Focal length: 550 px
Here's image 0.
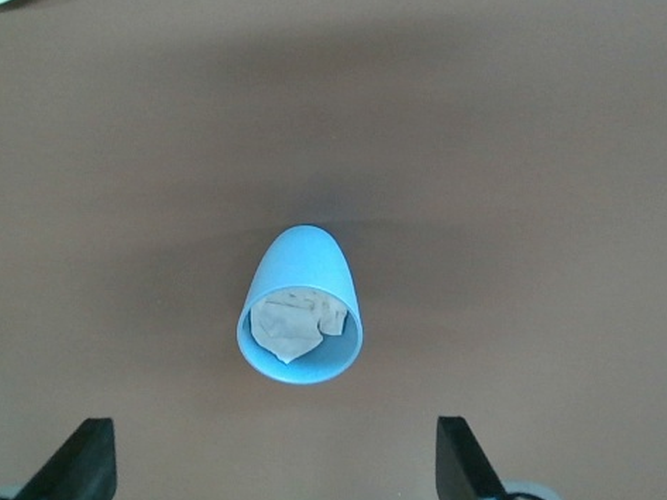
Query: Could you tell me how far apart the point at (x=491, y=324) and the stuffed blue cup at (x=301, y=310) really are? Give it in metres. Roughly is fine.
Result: approx. 0.19 m
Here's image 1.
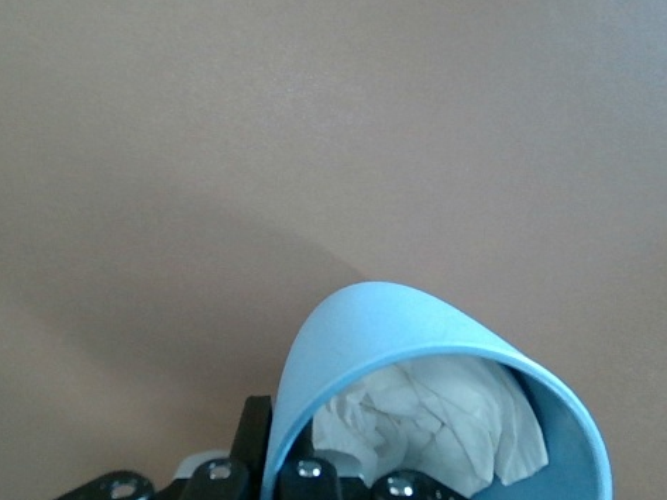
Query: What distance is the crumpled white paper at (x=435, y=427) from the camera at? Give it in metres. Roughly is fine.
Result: approx. 0.15 m
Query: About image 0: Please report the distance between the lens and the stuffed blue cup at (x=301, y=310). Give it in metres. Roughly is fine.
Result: approx. 0.37 m
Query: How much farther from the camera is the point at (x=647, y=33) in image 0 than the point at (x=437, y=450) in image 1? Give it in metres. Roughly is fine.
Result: 0.20 m
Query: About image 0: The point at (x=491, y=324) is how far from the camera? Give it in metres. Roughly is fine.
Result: approx. 0.47 m
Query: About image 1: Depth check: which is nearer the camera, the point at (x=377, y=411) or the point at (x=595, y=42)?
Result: the point at (x=377, y=411)
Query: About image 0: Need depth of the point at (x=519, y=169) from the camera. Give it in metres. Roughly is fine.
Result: approx. 0.40 m
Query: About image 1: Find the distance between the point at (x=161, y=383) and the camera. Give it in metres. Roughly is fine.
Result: approx. 0.24 m
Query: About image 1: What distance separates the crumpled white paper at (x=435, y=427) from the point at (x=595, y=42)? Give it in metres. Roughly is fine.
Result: approx. 0.19 m
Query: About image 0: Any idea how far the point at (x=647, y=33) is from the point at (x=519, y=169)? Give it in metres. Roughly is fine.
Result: approx. 0.12 m
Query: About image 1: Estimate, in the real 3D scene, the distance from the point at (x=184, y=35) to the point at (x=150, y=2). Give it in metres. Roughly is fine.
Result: approx. 0.02 m
